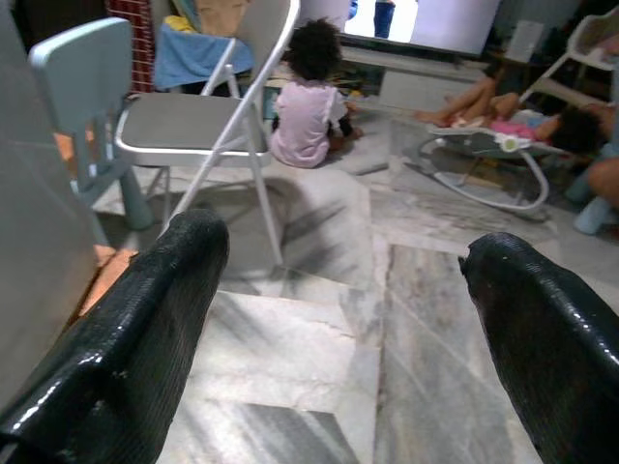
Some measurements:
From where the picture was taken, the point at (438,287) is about 1.183 m away.
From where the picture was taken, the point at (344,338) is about 1.015 m away.
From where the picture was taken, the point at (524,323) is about 0.078 m away.
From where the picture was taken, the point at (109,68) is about 0.901 m away.
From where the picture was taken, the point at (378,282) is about 1.173 m away.
